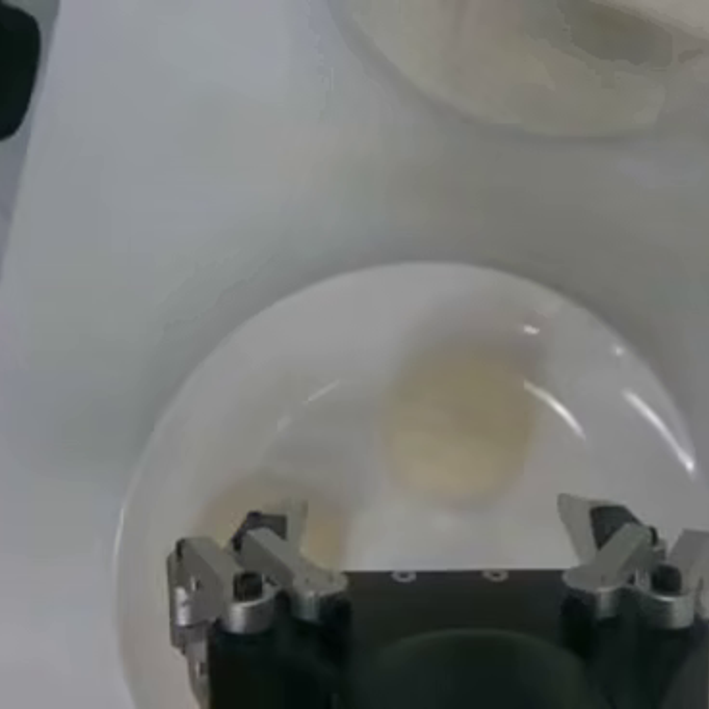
Before the grasp: does the bun fit within a 1.7 inches grip aperture?
No

Give me the range from the camera to the bun. Use inches.
Judging by eye, the bun is 13.7 inches from the camera.

